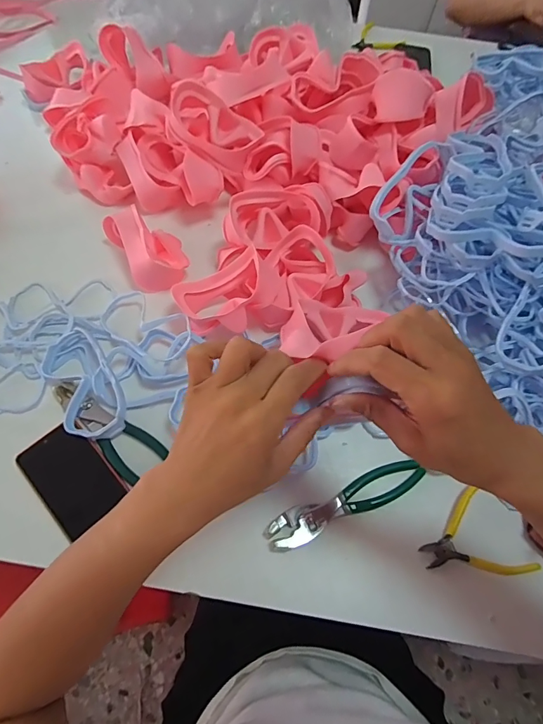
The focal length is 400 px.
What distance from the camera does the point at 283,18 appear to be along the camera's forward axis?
800mm

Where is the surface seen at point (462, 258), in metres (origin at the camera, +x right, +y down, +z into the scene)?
(0.236, -0.128, 0.500)

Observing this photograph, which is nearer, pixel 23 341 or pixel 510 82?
pixel 23 341

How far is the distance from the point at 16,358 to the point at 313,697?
51.8 centimetres

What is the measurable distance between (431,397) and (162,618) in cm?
119.5

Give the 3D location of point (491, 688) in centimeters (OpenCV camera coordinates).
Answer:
(56.8, 84.3, 104.2)

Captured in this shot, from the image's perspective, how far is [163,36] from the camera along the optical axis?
781 mm

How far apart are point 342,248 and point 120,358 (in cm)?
37.8

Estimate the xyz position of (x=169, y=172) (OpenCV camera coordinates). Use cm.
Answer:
(-16.2, -30.0, 64.0)

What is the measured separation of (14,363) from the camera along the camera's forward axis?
1.736 feet

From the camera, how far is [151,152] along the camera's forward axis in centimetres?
65.3

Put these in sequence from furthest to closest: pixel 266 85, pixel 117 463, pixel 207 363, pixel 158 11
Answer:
1. pixel 158 11
2. pixel 266 85
3. pixel 117 463
4. pixel 207 363

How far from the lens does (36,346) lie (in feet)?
1.78

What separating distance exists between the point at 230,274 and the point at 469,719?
1.24 meters

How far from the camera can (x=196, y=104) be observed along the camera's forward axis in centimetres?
60.4

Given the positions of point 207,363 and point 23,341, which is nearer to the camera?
point 207,363

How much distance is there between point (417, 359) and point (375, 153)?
18.77 inches

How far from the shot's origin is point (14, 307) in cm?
56.4

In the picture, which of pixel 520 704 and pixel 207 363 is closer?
pixel 207 363

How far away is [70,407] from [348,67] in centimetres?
64.5

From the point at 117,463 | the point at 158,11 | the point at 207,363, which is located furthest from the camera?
the point at 158,11

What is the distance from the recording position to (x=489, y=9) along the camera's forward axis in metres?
1.08

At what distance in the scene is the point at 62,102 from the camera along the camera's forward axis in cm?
71.3
